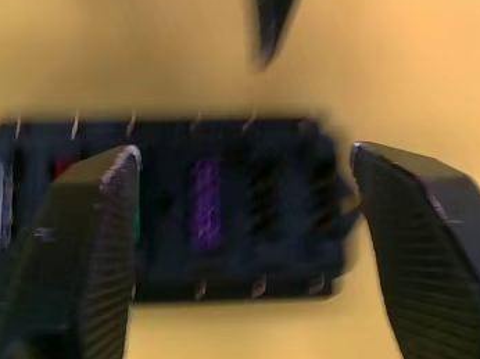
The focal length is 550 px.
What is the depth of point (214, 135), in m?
0.140
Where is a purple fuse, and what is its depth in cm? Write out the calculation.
Location: (206, 230)
Opposite edges: (206, 160), (206, 251)
Size in the image = 251 - 160 = 91 px
Actual size ≈ 2.2 cm
Depth = focal length × actual size / size in the image = 550 × 2.2 / 91 = 13.3 cm
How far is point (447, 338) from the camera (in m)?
0.065
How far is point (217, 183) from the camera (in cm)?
13.7
